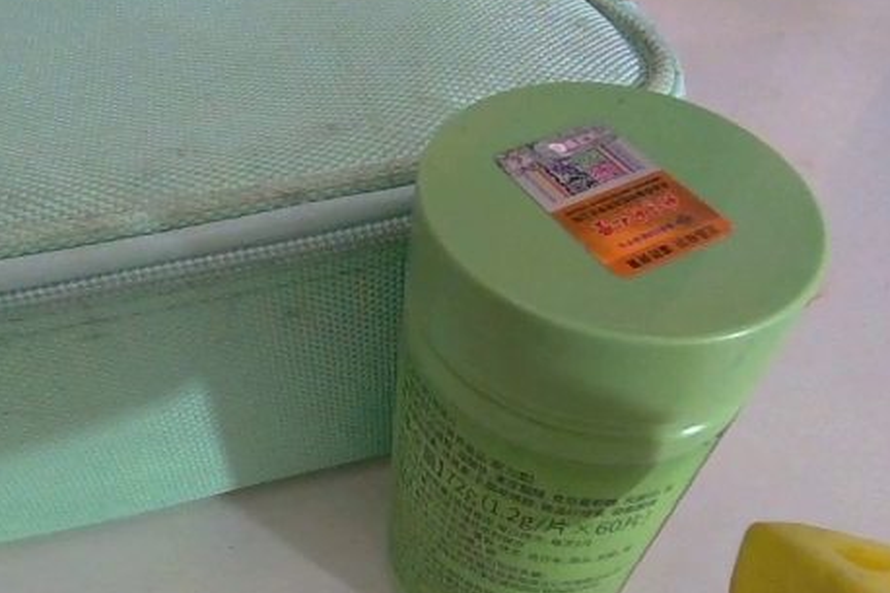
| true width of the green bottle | 4.5 centimeters |
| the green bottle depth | 8.1 centimeters |
